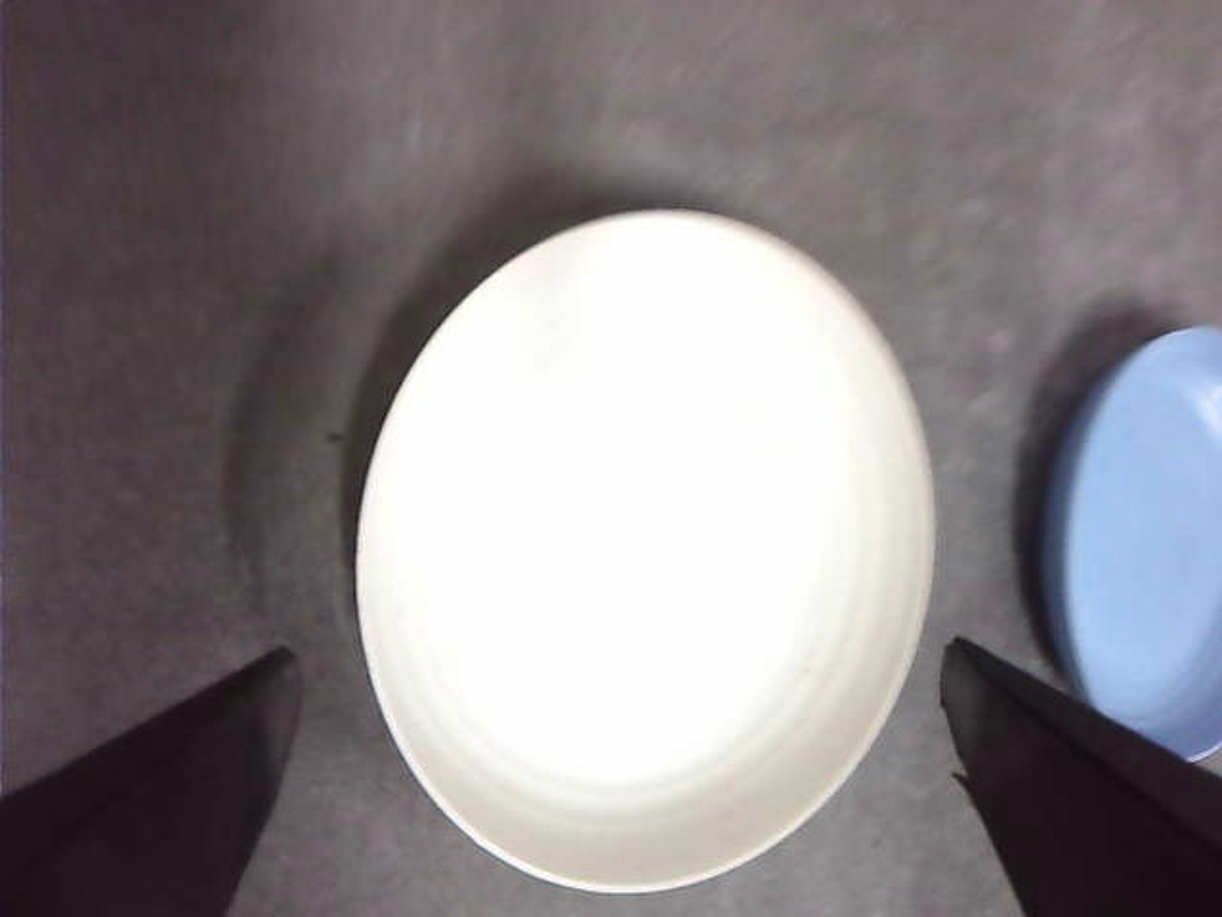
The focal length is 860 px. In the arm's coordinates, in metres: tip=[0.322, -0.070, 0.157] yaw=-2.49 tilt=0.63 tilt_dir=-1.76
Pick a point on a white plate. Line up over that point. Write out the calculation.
White plate: at (646, 543)
Where the gripper would land: (408, 592)
Offset right in the picture ≈ 0.082 m
Offset up in the picture ≈ 0.009 m
Picture right, in the arm's axes = (cos(yaw), sin(yaw)) = (cos(-2.49), sin(-2.49)) = (-0.795, -0.606)
Picture up, in the arm's axes = (-sin(yaw), cos(yaw)) = (0.606, -0.795)
Move = offset right × picture right + offset up × picture up = 0.082 × (-0.795, -0.606) + 0.009 × (0.606, -0.795) = (-0.060, -0.057) m
New position = tip + move = (0.322, -0.070) + (-0.060, -0.057) = (0.262, -0.127) m
Distance to move = √((-0.060)² + (-0.057)²) = 0.083 m
Already lined up (within 0.02 m)? 0.083 ≥ 0.02, so no
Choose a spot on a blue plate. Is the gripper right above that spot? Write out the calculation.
Blue plate: at (1135, 514)
Where the gripper would land: (408, 592)
Offset right in the picture ≈ 0.333 m
Offset up in the picture ≈ 0.015 m
Picture right, in the arm's axes = (cos(yaw), sin(yaw)) = (cos(-2.49), sin(-2.49)) = (-0.795, -0.606)
Picture up, in the arm's axes = (-sin(yaw), cos(yaw)) = (0.606, -0.795)
Move = offset right × picture right + offset up × picture up = 0.333 × (-0.795, -0.606) + 0.015 × (0.606, -0.795) = (-0.256, -0.214) m
New position = tip + move = (0.322, -0.070) + (-0.256, -0.214) = (0.066, -0.284) m
Distance to move = √((-0.256)² + (-0.214)²) = 0.334 m
Lined up (within 0.02 m)? 0.334 ≥ 0.02, so no
